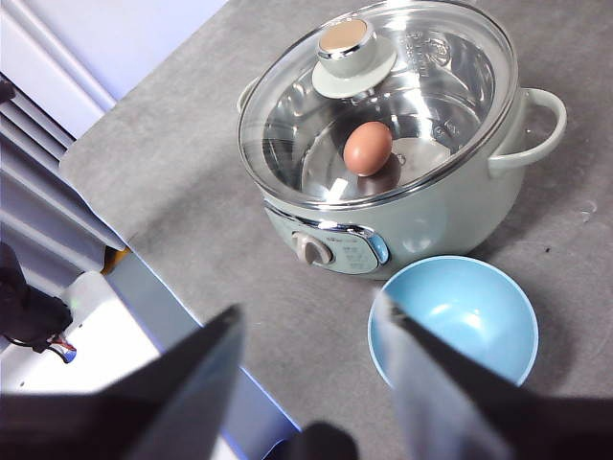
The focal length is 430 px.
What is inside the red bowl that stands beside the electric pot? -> The bowl is blue, and appears empty.
Estimate the distance between the camera and the point at column 497, row 227. Tell me briefly. -> Roughly 40.9 cm from the viewpoint.
Can you tell how far the point at column 357, row 38 is from the camera? Answer in a sentence. -> It's about 32.0 cm away.
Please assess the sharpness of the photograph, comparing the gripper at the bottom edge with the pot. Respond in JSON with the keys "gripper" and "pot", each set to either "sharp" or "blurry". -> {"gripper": "blurry", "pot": "sharp"}
what is distance of the point at column 448, row 80 to the camera
Tell me briefly. -> Approximately 41.1 cm.
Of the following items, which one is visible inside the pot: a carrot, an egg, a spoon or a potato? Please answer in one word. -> Egg
Which is the more distant of the point at pixel column 452, row 320 and the point at column 170, row 355? Answer in a sentence. -> The point at pixel column 452, row 320 is the farther one.
